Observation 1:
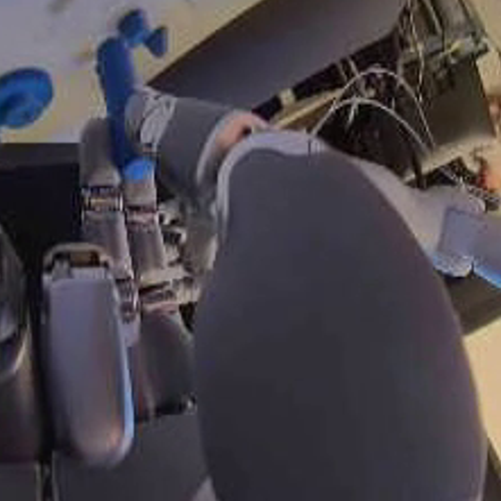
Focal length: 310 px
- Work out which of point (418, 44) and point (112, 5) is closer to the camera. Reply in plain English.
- Point (112, 5) is the nearer one.
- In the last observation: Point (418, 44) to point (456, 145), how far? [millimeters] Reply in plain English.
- It's about 456mm.
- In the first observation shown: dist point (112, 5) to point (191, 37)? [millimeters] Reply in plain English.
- roughly 117mm
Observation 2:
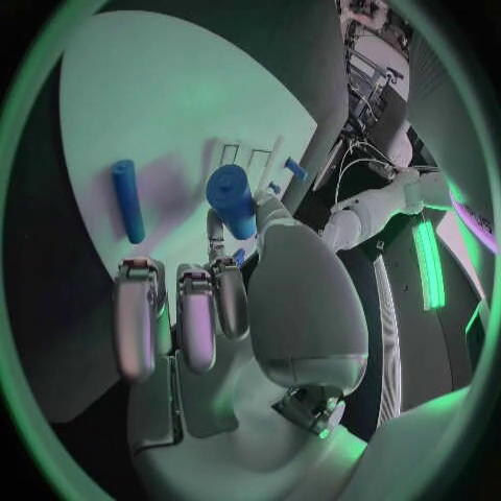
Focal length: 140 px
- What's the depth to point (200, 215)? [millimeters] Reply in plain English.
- I'd say 159mm.
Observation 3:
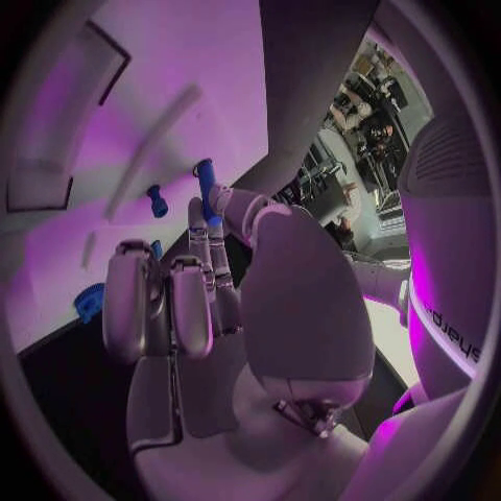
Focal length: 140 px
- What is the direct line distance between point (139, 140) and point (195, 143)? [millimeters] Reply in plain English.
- About 44mm.
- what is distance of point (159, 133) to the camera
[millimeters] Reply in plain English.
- Estimated at 68mm.
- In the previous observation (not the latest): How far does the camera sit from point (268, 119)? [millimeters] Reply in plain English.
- Looks like 138mm.
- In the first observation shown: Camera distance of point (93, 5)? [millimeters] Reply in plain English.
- Around 168mm.
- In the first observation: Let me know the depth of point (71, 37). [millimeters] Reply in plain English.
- Depth: 182mm.
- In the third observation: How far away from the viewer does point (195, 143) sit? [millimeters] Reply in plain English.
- About 95mm from the camera.
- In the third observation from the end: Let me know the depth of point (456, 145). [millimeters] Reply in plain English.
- The depth is 1370mm.
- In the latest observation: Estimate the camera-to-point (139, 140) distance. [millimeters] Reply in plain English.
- Maybe 63mm.
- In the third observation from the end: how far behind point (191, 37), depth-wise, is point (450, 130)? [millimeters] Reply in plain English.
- Point (450, 130) sits 1089mm further back.
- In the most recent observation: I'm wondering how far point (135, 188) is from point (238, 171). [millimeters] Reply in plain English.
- They're about 148mm apart.
